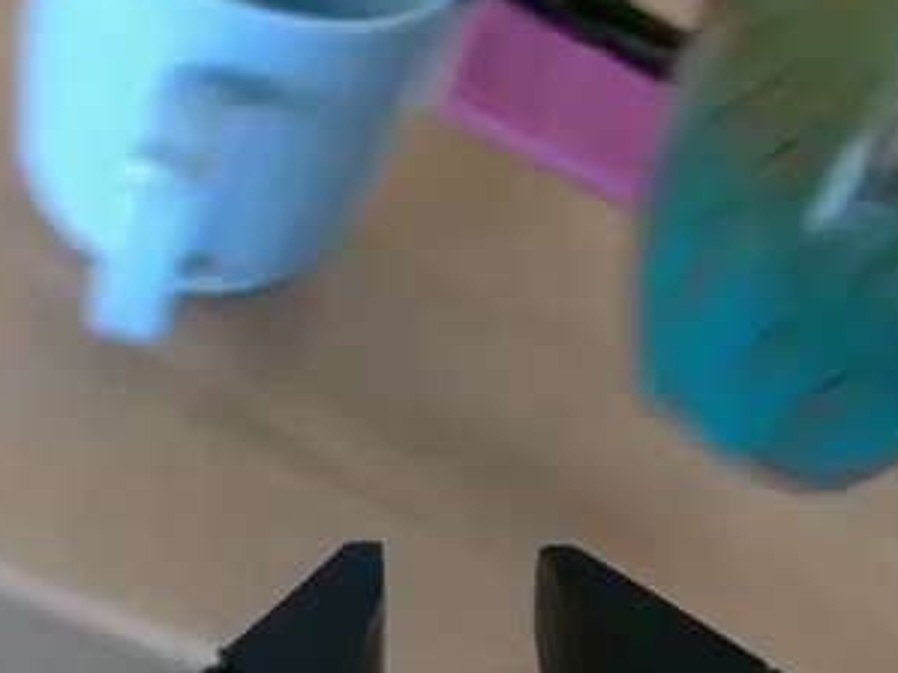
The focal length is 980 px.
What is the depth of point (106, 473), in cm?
21.3
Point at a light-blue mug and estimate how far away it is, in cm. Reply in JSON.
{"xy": [217, 76], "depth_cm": 17.9}
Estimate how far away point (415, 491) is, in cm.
23.9
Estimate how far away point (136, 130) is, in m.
0.194
